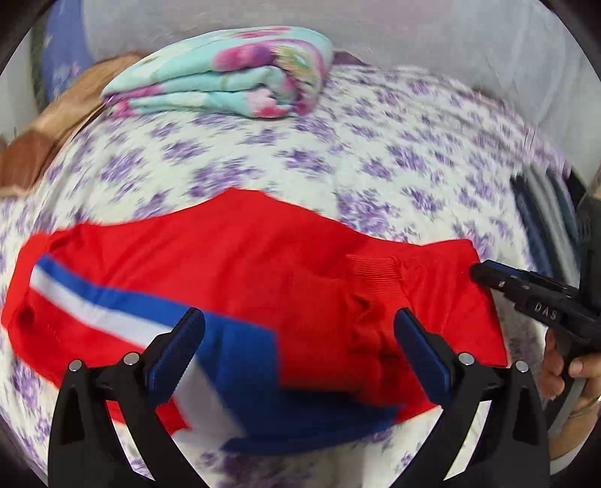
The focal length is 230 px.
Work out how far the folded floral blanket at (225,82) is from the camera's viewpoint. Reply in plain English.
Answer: Roughly 10.9 inches.
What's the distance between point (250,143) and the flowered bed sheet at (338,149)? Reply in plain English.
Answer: Approximately 4.7 inches.
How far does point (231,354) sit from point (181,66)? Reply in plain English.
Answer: 16.3 inches or so.
